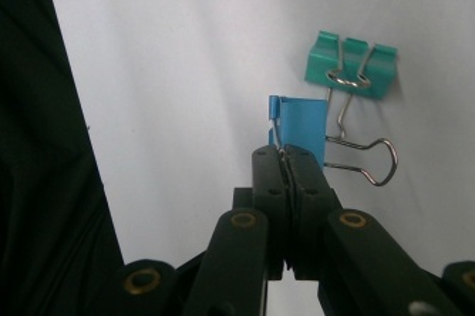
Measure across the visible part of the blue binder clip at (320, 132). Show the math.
Actual size ≈ 7.4 cm
Opposite edges: (268, 108), (396, 168)
Apparent size = √((396 − 268)² + (168 − 108)²) = 141 px
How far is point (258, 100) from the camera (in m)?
0.174
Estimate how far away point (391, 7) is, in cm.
16.7
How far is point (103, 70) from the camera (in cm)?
19.1
